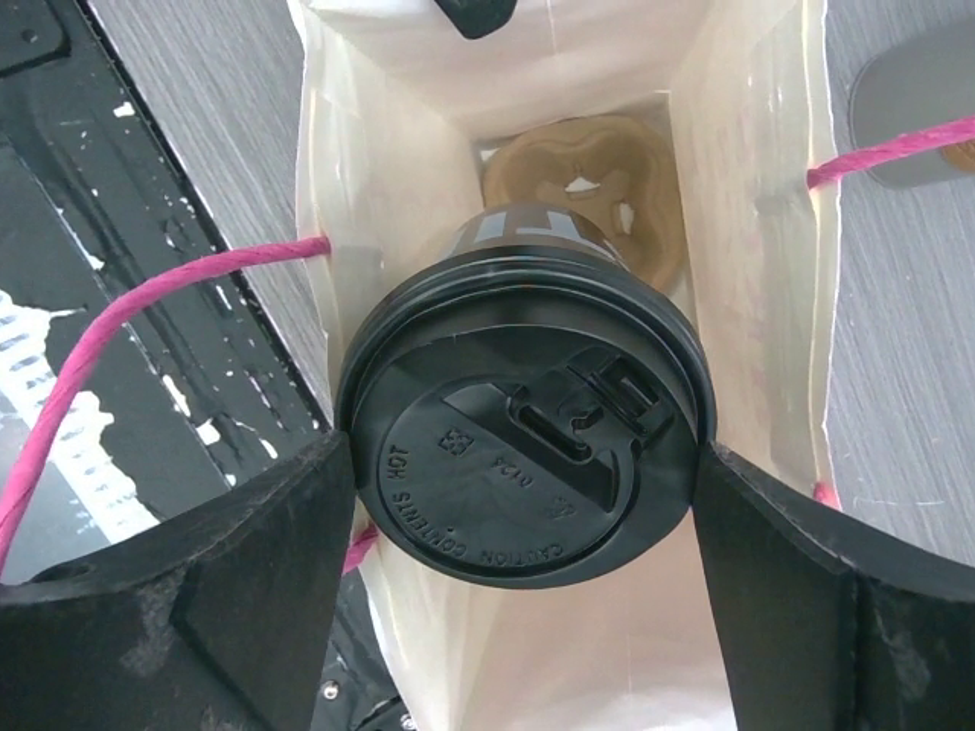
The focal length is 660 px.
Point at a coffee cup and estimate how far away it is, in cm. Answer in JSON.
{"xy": [541, 366], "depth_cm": 12.9}
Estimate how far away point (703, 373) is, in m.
0.141
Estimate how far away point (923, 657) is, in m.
0.061
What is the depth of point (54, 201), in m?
0.340
